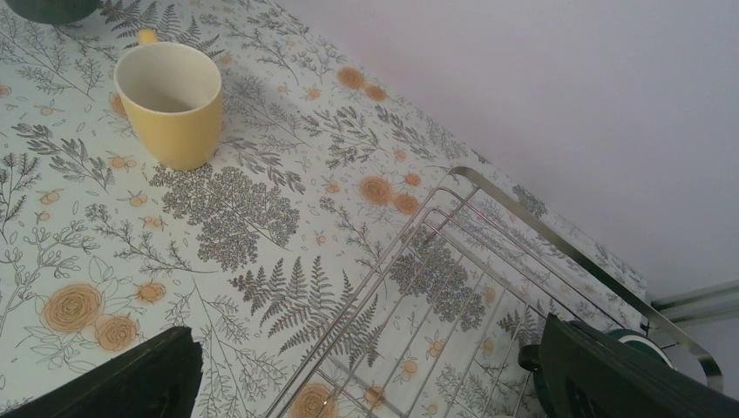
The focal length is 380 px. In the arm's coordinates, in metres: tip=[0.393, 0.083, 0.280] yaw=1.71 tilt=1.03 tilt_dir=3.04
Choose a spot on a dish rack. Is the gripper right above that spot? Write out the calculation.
Dish rack: at (514, 270)
Spot straight below the gripper: (270, 406)
Offset right in the picture: about 0.270 m
Offset up in the picture: about 0.155 m
Picture right, in the arm's axes = (cos(yaw), sin(yaw)) = (cos(1.71), sin(1.71)) = (-0.139, 0.990)
Picture up, in the arm's axes = (-sin(yaw), cos(yaw)) = (-0.990, -0.139)
Move = offset right * picture right + offset up * picture up = 0.270 * (-0.139, 0.990) + 0.155 * (-0.990, -0.139) = (-0.191, 0.246) m
Goal = tip + move = (0.393, 0.083) + (-0.191, 0.246) = (0.202, 0.329) m
Distance to move = sqrt((-0.191)^2 + 0.246^2) = 0.311 m
Lined up (within 0.02 m)? 0.311 >= 0.02, so no
